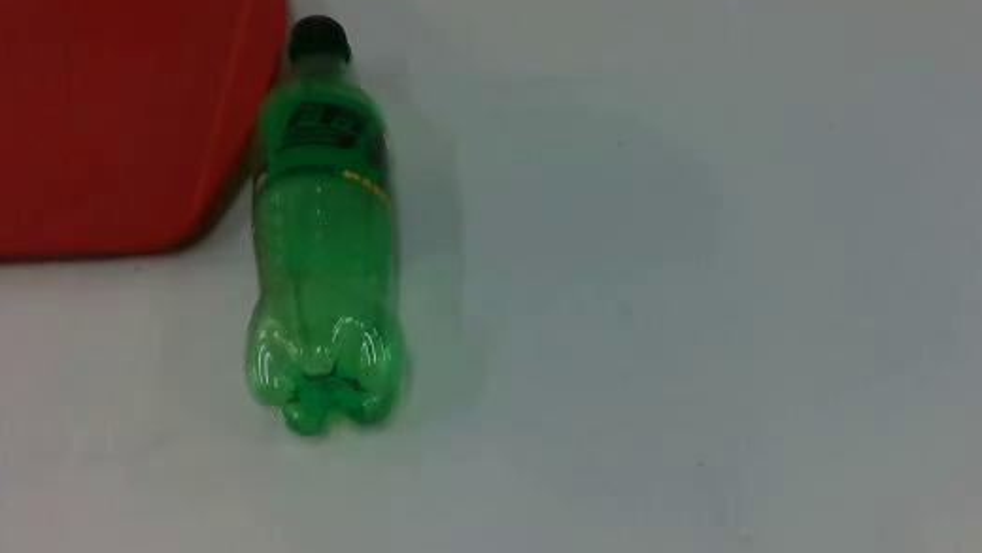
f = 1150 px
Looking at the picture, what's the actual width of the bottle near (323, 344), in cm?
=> ~5.8 cm
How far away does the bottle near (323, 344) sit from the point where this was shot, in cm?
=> ~44.6 cm
